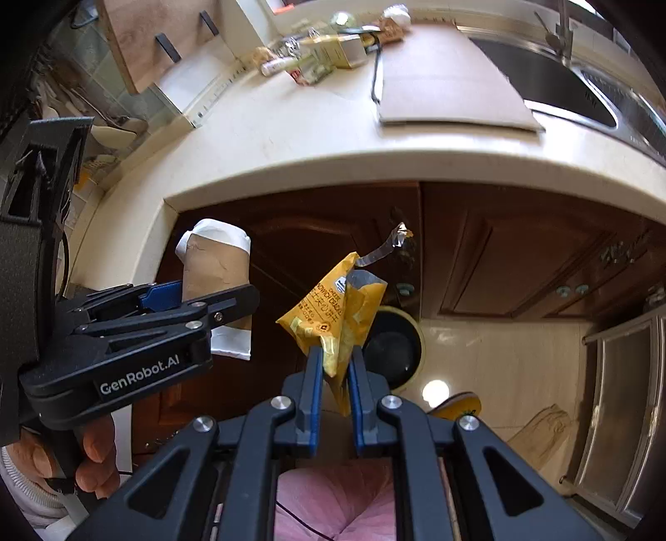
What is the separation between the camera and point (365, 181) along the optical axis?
0.755ft

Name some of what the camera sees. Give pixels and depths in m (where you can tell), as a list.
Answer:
- cup [212,258]: 0.145 m
- yellow slipper [458,405]
- round bin [418,333]: 0.621 m

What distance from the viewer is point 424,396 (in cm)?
76.6

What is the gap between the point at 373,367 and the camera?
0.837 meters

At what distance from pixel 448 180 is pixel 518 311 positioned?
0.620m

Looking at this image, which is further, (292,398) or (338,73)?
(338,73)

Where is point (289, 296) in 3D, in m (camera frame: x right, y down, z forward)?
(-0.129, 0.033, 0.727)

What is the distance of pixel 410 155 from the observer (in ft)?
0.616

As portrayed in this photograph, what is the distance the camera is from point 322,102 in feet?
0.820

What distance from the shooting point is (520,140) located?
153mm

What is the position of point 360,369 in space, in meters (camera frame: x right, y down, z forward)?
(0.010, 0.033, 0.097)

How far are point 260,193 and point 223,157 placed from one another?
0.078 meters

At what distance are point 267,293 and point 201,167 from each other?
0.385 m

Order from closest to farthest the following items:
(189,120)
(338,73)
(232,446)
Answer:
(232,446) → (338,73) → (189,120)

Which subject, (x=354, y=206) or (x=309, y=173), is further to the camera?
(x=354, y=206)

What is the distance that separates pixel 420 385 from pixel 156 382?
855 millimetres

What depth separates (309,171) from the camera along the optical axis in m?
0.228

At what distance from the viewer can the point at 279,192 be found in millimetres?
277
